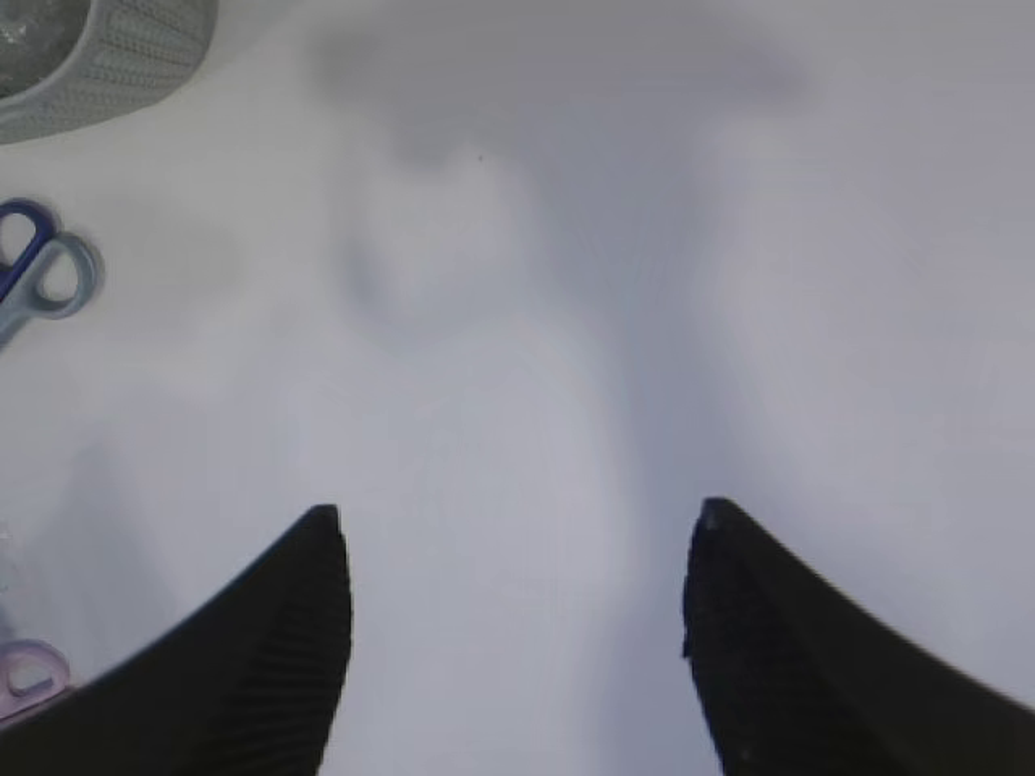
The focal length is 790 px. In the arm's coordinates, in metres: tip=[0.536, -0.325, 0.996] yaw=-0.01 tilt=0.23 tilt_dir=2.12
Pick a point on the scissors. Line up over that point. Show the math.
Scissors: pixel (23, 299)
Spot straight below the gripper: (566, 310)
Error right in the image: about -0.218 m
Error up in the image: about 0.003 m
Image right, in the arm's axes = (cos(yaw), sin(yaw)) = (cos(-0.01), sin(-0.01)) = (1.000, -0.010)
Image up, in the arm's axes = (-sin(yaw), cos(yaw)) = (0.010, 1.000)
Move = error right * image right + error up * image up = -0.218 * (1.000, -0.010) + 0.003 * (0.010, 1.000) = (-0.218, 0.005) m
Target = tip + move = (0.536, -0.325) + (-0.218, 0.005) = (0.318, -0.320) m
Distance to move = sqrt((-0.218)^2 + 0.005^2) = 0.218 m
Lined up to begin with (within 0.02 m)? 0.218 >= 0.02, so no
